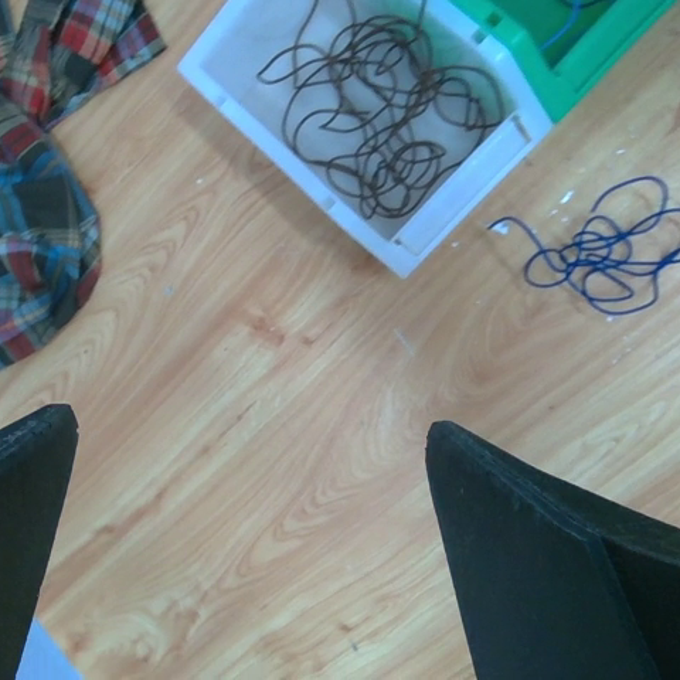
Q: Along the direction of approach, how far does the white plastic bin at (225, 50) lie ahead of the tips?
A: approx. 286 millimetres
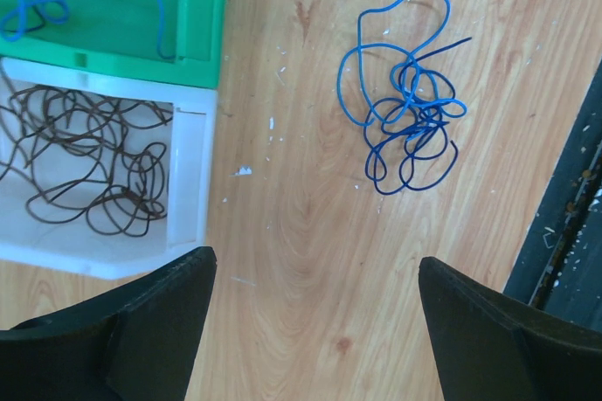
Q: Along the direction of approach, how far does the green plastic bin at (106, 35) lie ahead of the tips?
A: approx. 175 millimetres
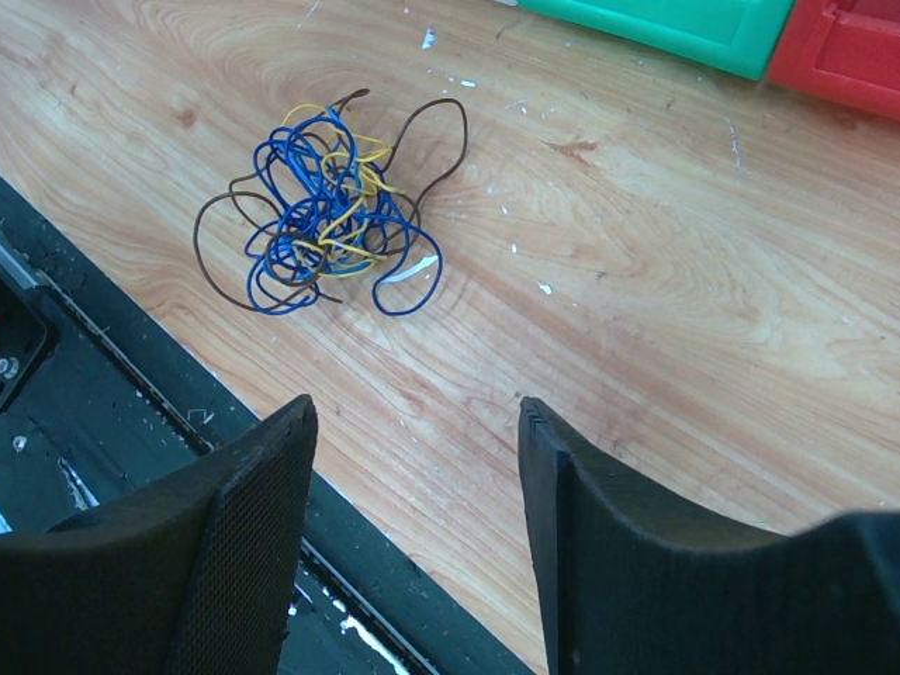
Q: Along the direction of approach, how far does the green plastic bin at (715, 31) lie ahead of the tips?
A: approx. 168 millimetres
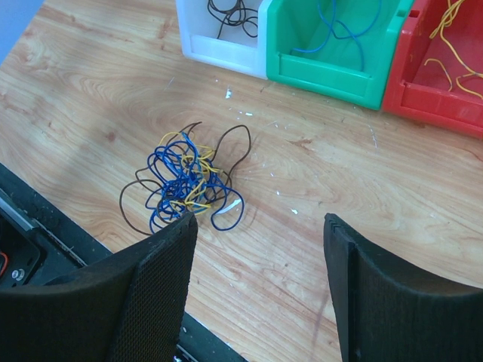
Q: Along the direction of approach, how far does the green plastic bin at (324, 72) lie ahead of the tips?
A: approx. 187 millimetres
